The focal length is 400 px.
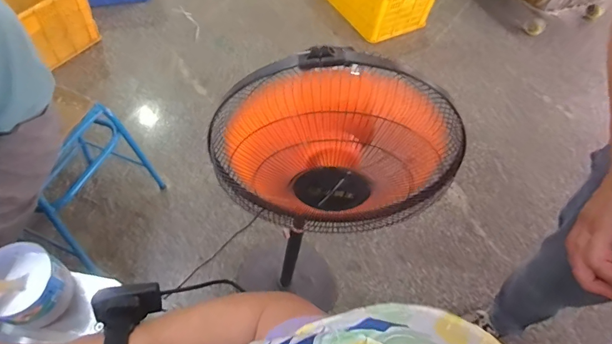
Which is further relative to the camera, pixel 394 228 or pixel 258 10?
pixel 258 10

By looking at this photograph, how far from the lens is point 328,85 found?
413 millimetres

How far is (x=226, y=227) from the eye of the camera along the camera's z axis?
152.7 cm

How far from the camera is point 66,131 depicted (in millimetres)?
1085

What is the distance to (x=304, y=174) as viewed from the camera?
0.512 meters

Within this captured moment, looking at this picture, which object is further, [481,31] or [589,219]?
[481,31]

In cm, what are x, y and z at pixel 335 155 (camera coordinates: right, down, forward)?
(3.8, -2.3, 53.2)

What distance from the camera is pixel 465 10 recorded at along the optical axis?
8.349ft

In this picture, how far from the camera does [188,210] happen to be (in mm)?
1527

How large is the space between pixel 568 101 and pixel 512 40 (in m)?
0.477

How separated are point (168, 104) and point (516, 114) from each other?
67.94 inches

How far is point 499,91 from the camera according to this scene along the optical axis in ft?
6.972

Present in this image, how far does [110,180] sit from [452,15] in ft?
7.146

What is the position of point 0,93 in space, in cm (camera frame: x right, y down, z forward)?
(-63.4, -16.4, 79.8)

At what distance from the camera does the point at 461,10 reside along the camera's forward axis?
8.332 feet

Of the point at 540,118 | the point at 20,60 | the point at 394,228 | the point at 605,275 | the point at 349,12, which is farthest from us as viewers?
the point at 349,12

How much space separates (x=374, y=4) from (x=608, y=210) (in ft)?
6.162

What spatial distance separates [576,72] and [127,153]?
240.0 centimetres

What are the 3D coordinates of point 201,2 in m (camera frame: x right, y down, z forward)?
(-0.651, -1.058, 2.431)

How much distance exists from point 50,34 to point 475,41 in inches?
89.68

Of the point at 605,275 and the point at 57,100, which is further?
the point at 57,100

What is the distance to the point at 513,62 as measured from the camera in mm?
2284

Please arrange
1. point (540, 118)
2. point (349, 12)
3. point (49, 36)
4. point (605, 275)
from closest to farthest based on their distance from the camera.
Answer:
point (605, 275) < point (49, 36) < point (540, 118) < point (349, 12)
